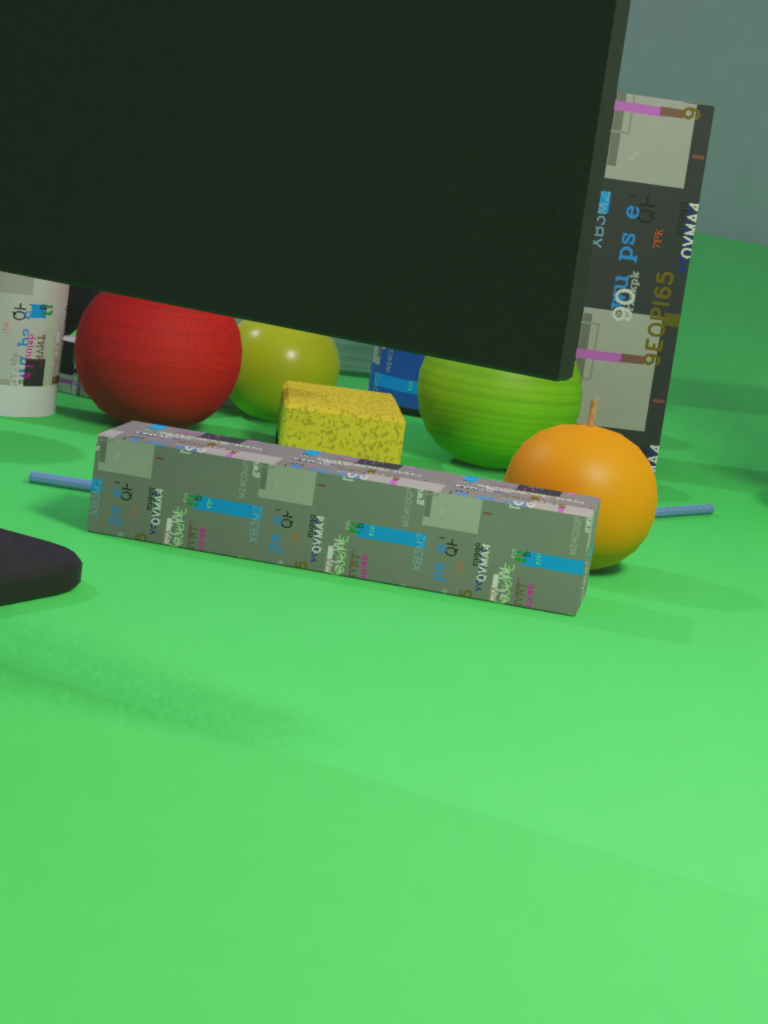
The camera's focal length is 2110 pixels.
distance from camera to the sponge near x=341, y=421? Roughly is fine. Don't use digits. ninety-six centimetres
Need depth of the box near x=344, y=516 from the camera. Roughly is fine. Don't use digits. seventy-five centimetres
How much is the distance from the box near x=344, y=516 to the sponge near x=341, y=421? Roughly is fine. Don't use digits. twenty-two centimetres
In this photo, does the point at x=166, y=894 lie less than 80 centimetres from the point the shot was taken from? Write 1 for yes and 0 for no. 1
